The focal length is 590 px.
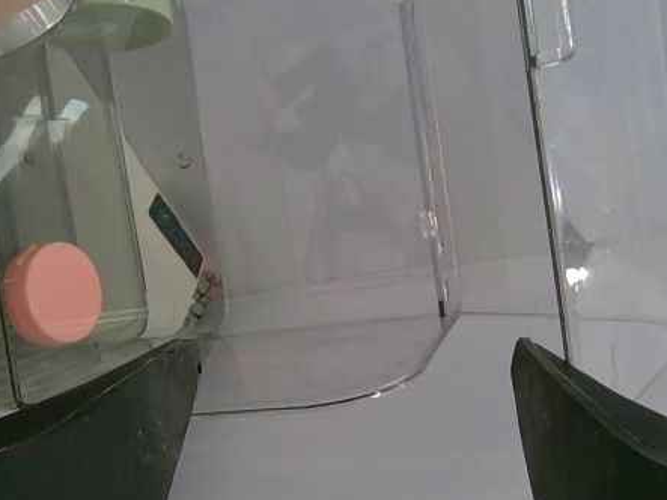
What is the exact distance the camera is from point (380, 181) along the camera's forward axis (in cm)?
36.7

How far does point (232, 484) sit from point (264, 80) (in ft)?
1.31

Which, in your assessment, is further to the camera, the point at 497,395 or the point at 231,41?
the point at 497,395

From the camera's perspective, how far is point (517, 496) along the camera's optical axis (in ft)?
1.63

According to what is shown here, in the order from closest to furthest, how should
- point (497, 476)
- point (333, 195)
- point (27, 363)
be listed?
point (27, 363), point (333, 195), point (497, 476)

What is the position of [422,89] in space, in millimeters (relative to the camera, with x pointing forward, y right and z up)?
(348, 52, 94)

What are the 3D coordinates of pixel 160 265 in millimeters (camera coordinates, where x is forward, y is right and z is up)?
(640, -183, -17)

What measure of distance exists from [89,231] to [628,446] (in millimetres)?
421

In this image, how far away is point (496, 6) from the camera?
18.59 inches

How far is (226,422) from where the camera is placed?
64.0cm

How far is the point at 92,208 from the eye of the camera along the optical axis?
43.7 cm

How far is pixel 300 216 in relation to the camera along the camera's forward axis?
0.40 m

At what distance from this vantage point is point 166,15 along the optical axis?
360 millimetres

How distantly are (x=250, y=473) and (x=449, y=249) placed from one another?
36.6cm

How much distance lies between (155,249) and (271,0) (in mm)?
334

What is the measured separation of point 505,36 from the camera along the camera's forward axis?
490 millimetres

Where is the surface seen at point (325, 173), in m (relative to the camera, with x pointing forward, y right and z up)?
(0.384, -0.004, 0.048)

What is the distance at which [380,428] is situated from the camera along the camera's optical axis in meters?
0.58

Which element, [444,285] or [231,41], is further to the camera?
[231,41]

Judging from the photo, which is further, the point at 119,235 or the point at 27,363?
the point at 119,235

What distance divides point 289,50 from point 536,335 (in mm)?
390

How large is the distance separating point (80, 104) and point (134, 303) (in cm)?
14.5

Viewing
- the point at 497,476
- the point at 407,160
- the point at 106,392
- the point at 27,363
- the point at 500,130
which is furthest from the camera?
the point at 500,130
